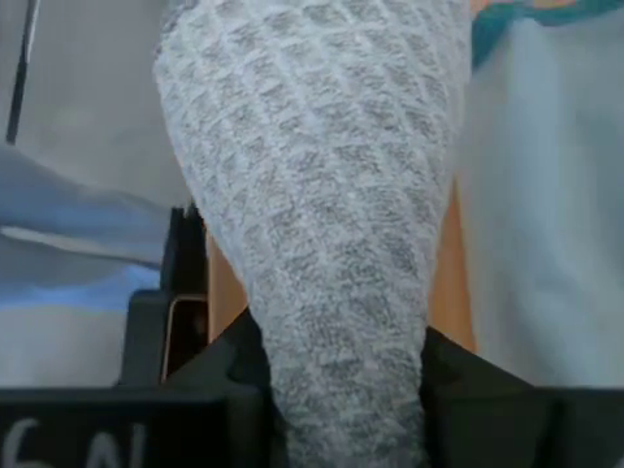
Relative to the camera, the surface at (5, 99) sits at a depth of 144 cm.
Relative to the camera, the surface at (534, 89) sits at a depth of 15 cm.
Relative to the camera, the surface at (211, 73) sits at a depth of 8 cm.
